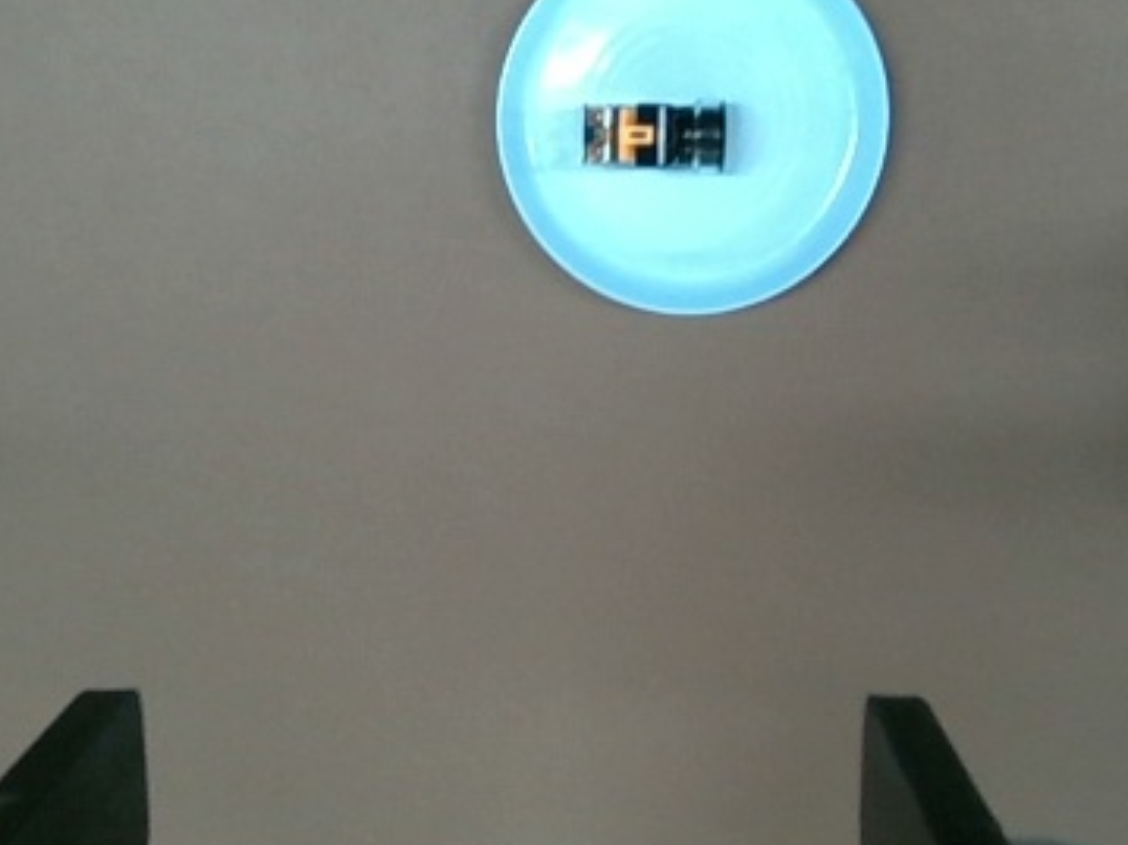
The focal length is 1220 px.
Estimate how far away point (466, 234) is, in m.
0.619
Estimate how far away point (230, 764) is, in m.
0.679
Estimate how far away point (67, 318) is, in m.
0.653
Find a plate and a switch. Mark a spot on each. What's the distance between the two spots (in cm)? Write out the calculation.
Plate: at (689, 4), depth ≈ 58.3 cm
Switch: at (658, 130), depth ≈ 56.2 cm
Difference in the image plane ≈ 6.5 cm
Depth difference = 58.3 - 56.2 = 2.1 cm
Straight-line distance = √(difference in the image plane² + depth difference²) = √(6.5² + 2.1²) = 6.8 cm
